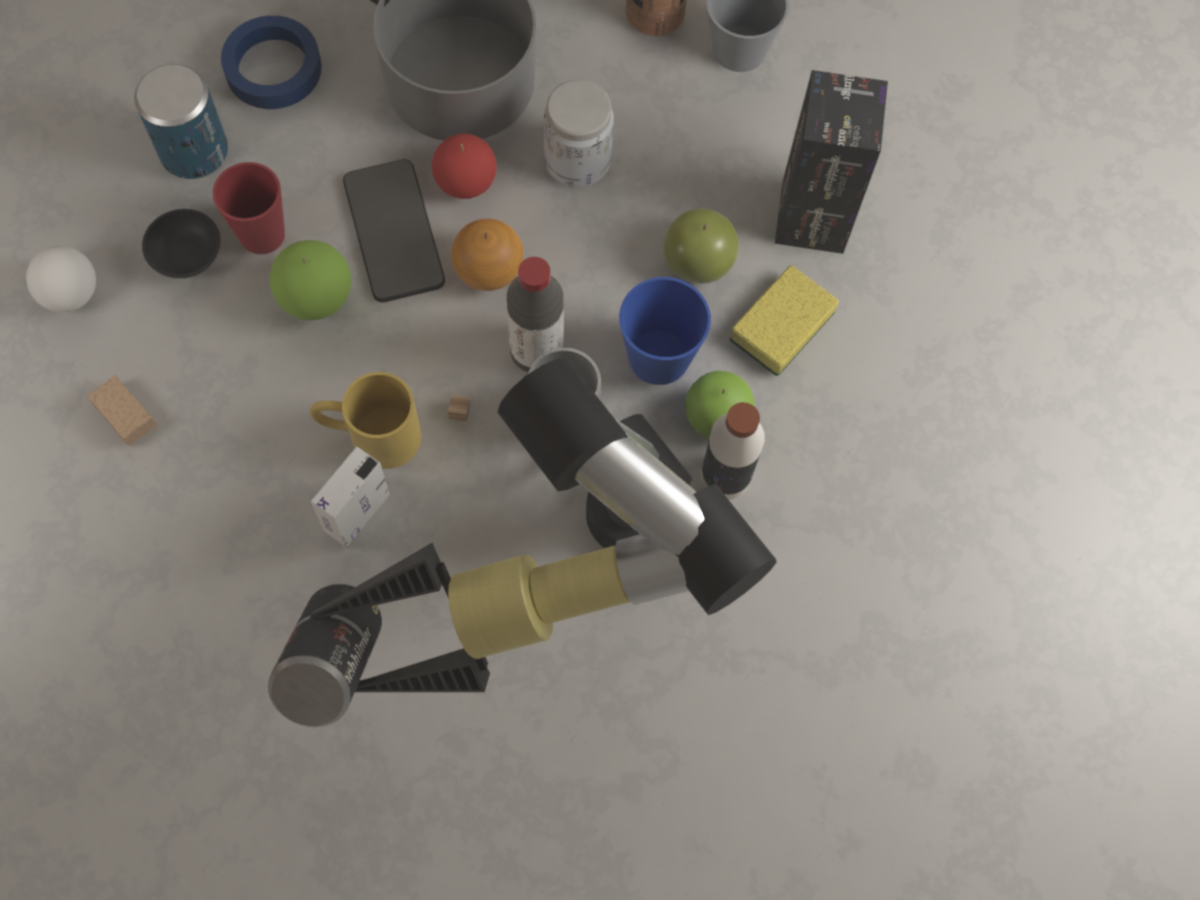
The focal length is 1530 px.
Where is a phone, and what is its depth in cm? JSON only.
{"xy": [393, 230], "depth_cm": 160.6}
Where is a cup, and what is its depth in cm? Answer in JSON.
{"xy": [663, 328], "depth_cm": 157.3}
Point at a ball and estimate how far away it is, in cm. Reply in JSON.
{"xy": [61, 279], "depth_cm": 151.6}
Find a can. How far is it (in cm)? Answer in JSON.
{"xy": [323, 661], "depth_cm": 118.5}
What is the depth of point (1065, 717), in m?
1.45
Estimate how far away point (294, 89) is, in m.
1.65
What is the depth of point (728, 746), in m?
1.43
